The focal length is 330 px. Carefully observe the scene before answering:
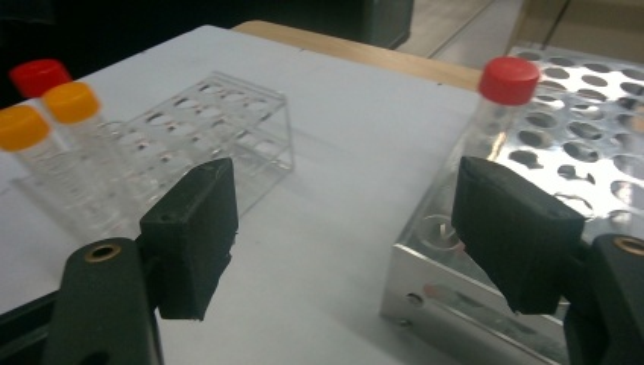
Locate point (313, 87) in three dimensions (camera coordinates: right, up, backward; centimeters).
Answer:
(-0.9, 11.2, -39.1)

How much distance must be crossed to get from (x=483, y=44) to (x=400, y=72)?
2.05 meters

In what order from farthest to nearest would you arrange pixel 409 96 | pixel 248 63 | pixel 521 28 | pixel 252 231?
pixel 521 28 > pixel 248 63 > pixel 409 96 > pixel 252 231

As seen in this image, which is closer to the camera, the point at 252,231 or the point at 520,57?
the point at 252,231

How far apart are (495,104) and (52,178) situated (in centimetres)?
20.6

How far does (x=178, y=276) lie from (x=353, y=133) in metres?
0.27

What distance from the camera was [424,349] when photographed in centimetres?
18.3

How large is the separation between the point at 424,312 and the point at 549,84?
0.19 m

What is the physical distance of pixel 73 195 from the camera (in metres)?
0.17

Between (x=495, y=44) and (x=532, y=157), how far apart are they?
7.703 feet

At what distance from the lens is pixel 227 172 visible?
94 mm

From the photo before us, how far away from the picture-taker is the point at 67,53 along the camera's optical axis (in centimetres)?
75.6

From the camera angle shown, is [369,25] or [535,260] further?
[369,25]

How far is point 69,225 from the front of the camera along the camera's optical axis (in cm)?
16.0

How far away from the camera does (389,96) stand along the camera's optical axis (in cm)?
37.3

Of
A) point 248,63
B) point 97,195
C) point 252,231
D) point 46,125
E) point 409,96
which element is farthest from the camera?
point 248,63

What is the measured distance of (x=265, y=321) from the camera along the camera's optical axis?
0.646 feet

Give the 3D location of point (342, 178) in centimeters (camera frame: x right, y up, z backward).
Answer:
(1.8, 0.3, -28.1)

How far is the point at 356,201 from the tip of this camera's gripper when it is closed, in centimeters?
15.1

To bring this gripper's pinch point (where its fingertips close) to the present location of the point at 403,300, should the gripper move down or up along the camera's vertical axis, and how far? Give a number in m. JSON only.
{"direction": "down", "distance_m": 0.055}

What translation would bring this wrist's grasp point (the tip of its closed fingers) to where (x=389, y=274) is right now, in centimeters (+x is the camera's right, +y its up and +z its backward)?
(2.5, -3.9, -5.2)

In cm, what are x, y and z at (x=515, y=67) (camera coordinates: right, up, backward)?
(7.7, 4.5, -13.0)

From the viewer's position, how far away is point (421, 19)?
2.47 meters

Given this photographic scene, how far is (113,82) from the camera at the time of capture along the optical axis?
41.6cm

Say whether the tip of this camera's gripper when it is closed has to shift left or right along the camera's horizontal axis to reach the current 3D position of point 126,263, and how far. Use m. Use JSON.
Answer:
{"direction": "left", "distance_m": 0.046}

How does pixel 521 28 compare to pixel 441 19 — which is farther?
pixel 441 19

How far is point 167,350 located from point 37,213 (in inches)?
6.95
